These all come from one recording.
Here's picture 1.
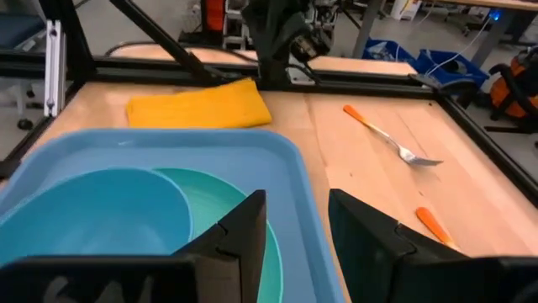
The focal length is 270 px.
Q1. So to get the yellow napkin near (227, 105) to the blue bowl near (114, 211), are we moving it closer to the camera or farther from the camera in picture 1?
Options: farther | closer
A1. closer

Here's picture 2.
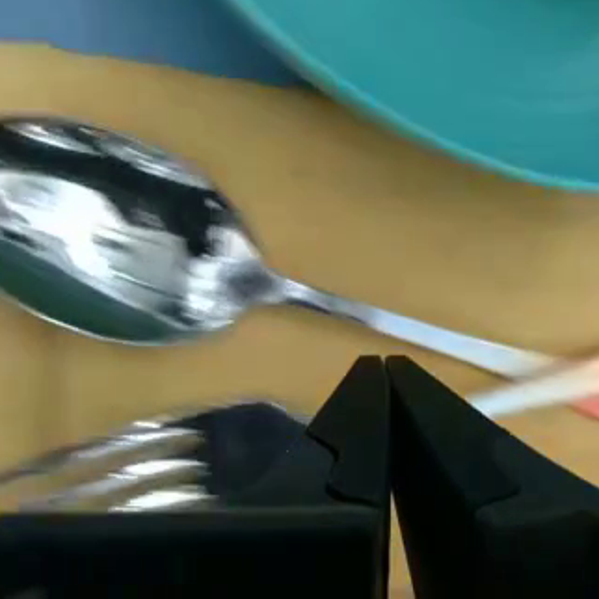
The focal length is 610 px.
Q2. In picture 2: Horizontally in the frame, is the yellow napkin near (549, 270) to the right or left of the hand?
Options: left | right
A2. right

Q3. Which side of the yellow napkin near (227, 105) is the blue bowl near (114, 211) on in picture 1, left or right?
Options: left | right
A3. left

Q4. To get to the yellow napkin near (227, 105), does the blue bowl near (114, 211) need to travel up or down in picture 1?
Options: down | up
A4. up

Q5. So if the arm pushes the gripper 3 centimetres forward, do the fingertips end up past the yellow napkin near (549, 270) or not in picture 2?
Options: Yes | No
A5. No

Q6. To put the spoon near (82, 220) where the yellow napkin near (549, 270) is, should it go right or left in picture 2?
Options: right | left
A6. right

